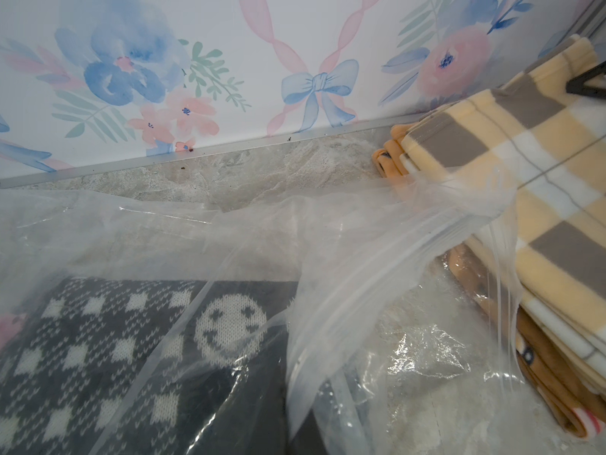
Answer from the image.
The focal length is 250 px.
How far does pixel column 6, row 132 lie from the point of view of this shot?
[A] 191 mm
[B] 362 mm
B
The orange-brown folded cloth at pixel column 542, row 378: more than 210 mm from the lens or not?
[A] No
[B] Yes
B
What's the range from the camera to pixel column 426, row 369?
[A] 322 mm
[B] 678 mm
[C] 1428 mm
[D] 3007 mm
A
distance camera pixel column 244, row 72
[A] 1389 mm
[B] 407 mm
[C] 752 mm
B
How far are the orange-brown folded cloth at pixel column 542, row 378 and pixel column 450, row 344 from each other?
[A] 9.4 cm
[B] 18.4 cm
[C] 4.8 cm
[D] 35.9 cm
A
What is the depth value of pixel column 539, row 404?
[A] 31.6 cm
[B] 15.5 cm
A
